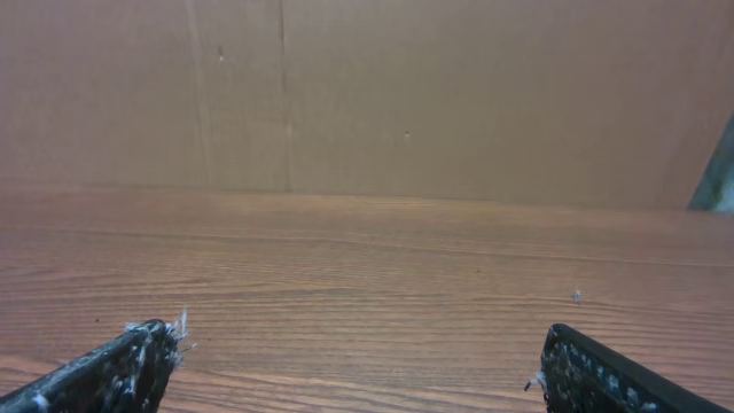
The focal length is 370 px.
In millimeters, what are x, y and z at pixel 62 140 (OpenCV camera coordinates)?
(-527, -113, 645)

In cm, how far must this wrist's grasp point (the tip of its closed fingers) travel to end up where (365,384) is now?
23.3

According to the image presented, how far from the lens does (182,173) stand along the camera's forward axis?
0.652 metres

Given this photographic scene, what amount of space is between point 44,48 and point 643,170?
3.180ft

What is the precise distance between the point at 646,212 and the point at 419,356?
50.7cm

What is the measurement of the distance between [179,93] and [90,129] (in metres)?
0.183

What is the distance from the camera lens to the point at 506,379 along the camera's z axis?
1.005 ft

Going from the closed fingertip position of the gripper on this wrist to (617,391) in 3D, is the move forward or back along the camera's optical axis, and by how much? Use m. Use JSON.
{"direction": "back", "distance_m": 0.026}

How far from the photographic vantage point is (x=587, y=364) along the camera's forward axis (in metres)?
0.077

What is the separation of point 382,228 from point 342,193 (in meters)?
0.135

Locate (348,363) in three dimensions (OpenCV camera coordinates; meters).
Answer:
(-0.013, 0.136, 0.318)

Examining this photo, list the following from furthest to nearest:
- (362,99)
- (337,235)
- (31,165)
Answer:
(31,165) > (362,99) > (337,235)

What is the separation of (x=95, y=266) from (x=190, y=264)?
0.367 ft

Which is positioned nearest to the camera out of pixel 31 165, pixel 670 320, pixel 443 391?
pixel 443 391

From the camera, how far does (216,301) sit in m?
0.389

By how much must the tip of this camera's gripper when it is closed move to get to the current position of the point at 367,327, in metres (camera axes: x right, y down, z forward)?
(0.004, 0.083, 0.262)

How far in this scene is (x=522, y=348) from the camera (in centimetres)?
33.6

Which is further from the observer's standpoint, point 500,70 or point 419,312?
point 500,70

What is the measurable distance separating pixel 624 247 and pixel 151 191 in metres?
0.742

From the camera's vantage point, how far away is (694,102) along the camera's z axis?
540 mm

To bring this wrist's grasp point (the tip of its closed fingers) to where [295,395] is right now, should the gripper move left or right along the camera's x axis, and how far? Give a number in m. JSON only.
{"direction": "left", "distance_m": 0.053}

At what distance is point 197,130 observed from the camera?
618 millimetres

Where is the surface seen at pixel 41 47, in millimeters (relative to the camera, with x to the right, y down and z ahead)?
(-508, -249, 583)

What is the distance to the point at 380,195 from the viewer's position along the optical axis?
0.638 m

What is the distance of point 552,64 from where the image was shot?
1.757 feet

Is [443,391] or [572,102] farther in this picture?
[572,102]

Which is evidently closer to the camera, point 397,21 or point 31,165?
point 397,21
